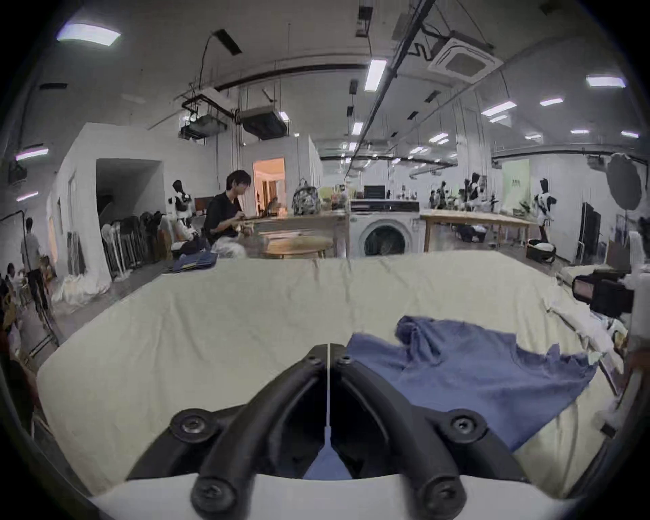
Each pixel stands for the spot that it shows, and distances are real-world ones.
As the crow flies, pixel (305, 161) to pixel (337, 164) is 2.67 meters.
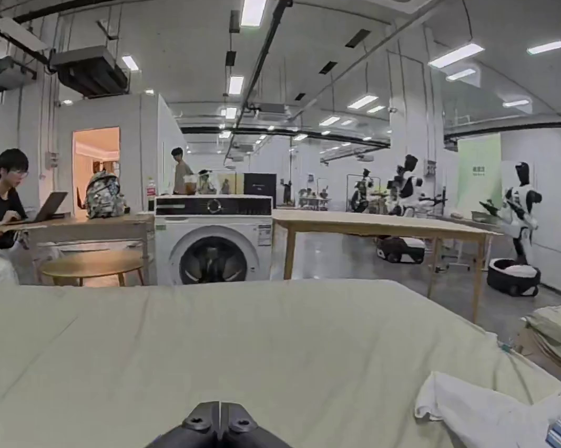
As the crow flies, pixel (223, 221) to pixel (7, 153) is 1.48 meters.
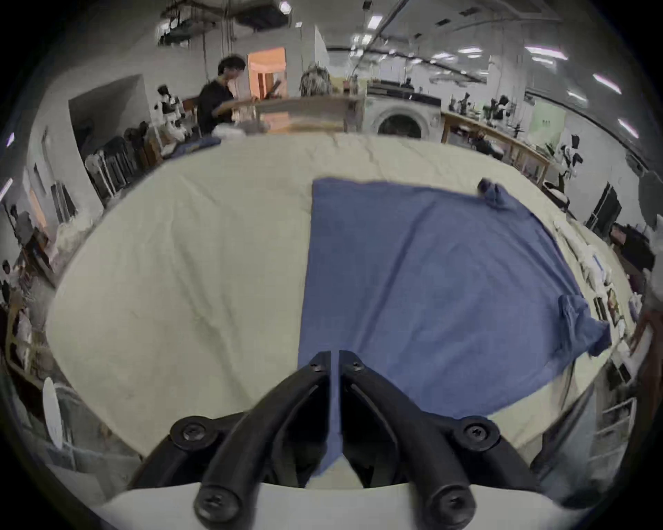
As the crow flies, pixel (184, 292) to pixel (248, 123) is 1.85 meters.
